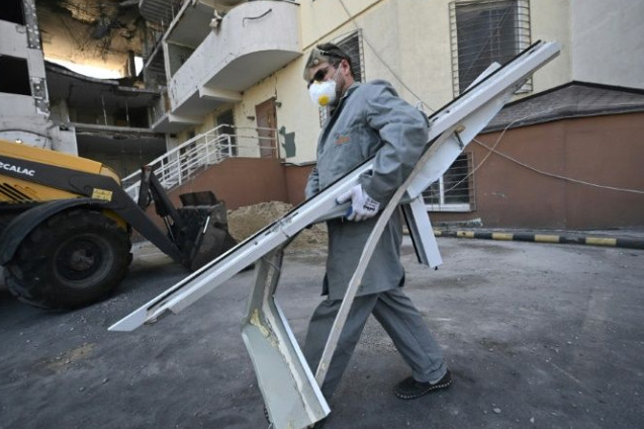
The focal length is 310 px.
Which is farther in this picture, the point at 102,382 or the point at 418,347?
the point at 102,382

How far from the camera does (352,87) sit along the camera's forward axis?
5.84ft

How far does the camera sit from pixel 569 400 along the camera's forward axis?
1712 mm

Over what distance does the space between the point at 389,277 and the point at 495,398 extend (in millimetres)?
910

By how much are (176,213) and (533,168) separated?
618 cm

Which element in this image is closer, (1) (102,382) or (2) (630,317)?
(1) (102,382)

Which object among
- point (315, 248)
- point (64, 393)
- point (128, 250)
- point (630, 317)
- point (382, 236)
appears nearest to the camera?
point (382, 236)

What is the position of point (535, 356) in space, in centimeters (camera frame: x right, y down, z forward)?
(141, 94, 212)

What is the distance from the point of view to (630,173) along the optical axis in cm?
529

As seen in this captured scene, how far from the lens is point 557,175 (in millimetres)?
5555

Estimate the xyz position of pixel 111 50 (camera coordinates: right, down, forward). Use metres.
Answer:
(-12.91, -10.09, 18.98)

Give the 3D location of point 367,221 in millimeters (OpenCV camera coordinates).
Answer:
(233, 32, 1619)

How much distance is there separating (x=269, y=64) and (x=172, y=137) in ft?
35.4

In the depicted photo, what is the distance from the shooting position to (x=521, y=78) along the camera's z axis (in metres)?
1.61

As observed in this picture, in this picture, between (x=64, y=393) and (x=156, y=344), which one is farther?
(x=156, y=344)

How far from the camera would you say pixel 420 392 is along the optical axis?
179 cm

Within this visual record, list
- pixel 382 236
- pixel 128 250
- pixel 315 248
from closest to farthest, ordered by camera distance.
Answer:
pixel 382 236 → pixel 128 250 → pixel 315 248

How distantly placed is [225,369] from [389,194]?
1677 mm

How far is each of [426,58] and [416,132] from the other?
649 centimetres

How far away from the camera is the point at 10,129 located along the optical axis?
12.0 metres

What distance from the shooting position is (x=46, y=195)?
3756 mm

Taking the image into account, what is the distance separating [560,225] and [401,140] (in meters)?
5.76

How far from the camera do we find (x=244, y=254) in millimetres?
1409
